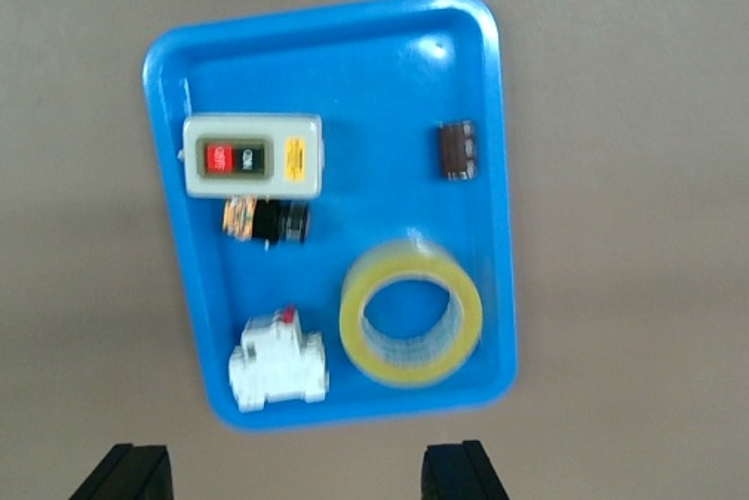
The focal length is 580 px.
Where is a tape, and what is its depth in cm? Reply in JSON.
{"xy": [420, 361], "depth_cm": 47.2}
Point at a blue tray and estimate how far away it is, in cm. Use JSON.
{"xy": [386, 68], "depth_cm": 44.9}
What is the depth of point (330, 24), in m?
0.421
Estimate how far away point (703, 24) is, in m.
0.438
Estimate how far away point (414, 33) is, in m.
0.441
